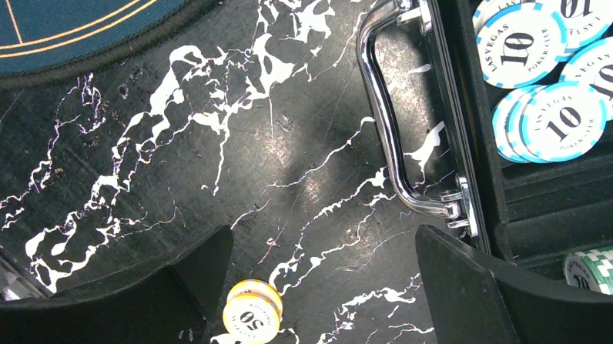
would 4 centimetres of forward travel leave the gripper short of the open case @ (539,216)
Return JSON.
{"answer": false}
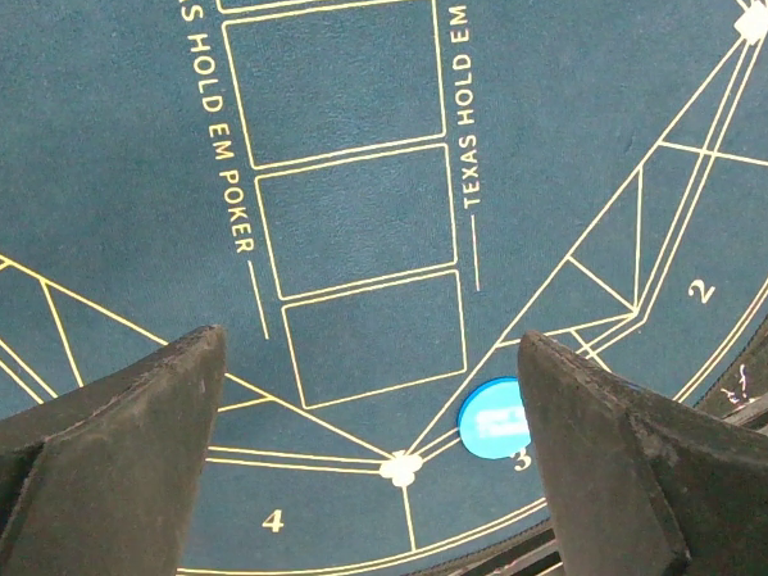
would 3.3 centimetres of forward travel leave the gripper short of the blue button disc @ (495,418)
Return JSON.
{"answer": true}
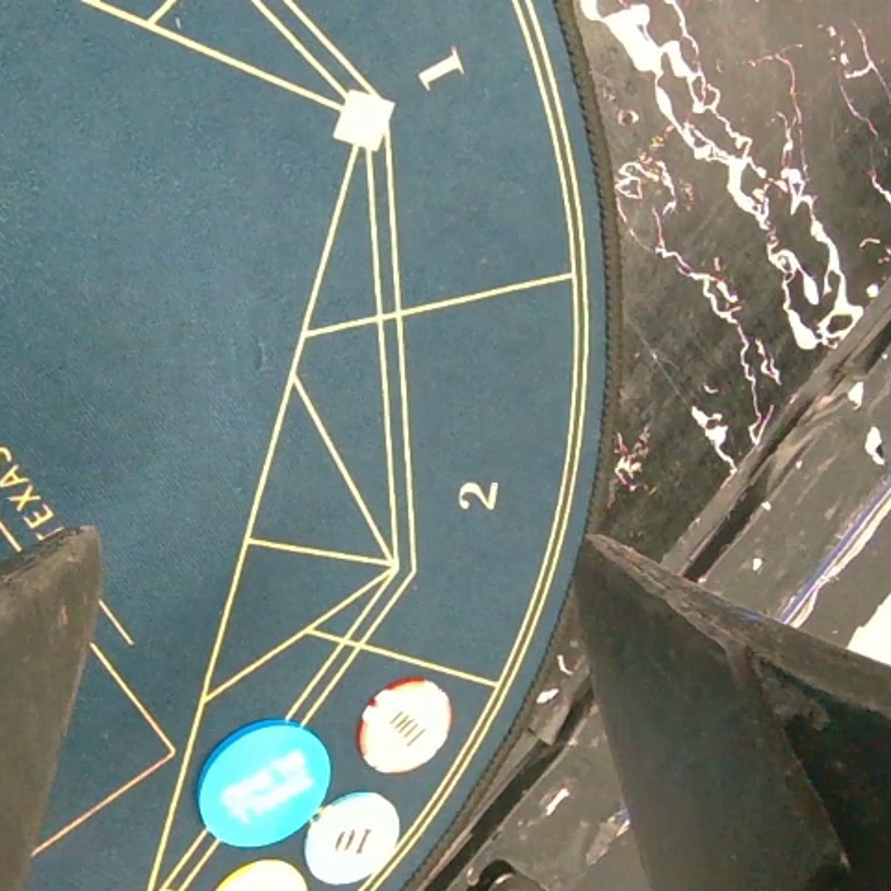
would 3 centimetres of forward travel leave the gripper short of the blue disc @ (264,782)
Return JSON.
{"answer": false}
